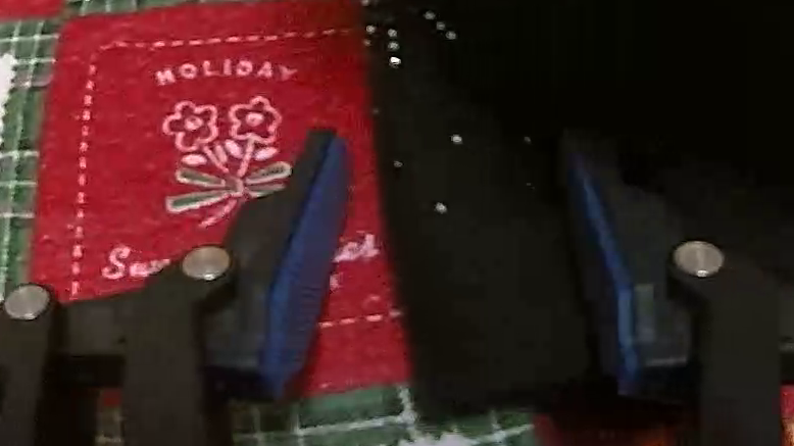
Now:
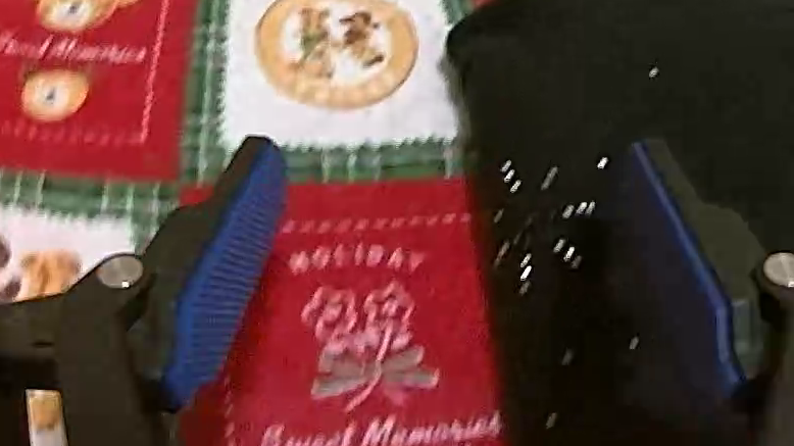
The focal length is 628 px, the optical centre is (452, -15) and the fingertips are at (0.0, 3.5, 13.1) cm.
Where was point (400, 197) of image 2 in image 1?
[276, 14]
